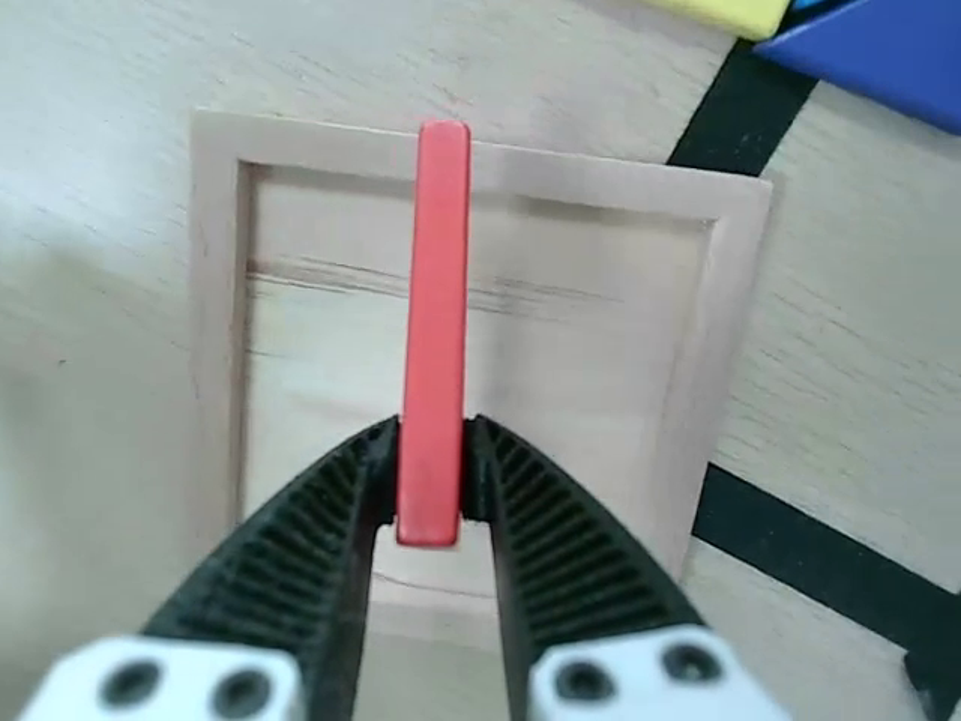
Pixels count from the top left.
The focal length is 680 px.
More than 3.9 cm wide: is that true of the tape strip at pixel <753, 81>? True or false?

false

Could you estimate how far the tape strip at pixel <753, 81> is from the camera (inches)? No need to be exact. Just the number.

6

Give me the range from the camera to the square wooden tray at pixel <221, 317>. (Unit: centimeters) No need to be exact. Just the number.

16

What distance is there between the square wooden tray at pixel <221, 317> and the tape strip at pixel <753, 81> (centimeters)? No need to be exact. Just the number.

13

